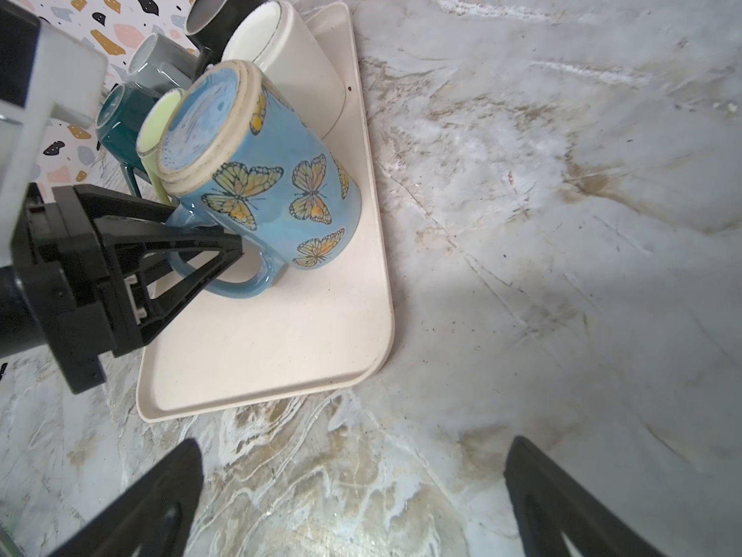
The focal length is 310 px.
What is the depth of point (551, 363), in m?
0.157
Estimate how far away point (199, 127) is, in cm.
16.9
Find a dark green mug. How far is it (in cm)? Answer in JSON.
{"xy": [131, 99], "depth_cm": 27.6}
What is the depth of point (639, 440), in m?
0.133
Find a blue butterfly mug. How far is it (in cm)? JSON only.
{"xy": [252, 172], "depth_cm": 16.8}
